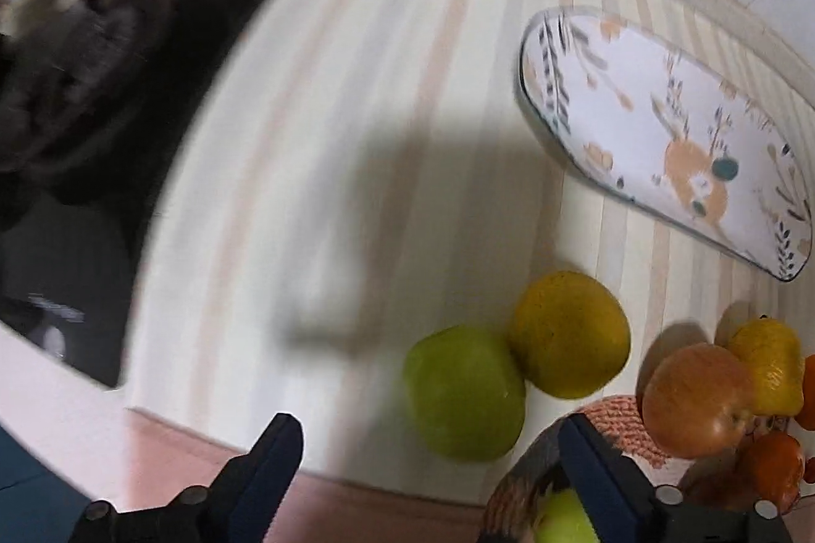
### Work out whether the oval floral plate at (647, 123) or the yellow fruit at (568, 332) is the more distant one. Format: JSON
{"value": "oval floral plate"}

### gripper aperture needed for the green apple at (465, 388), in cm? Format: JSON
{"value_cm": 5.0}

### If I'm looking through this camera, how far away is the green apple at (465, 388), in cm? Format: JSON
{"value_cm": 14.9}

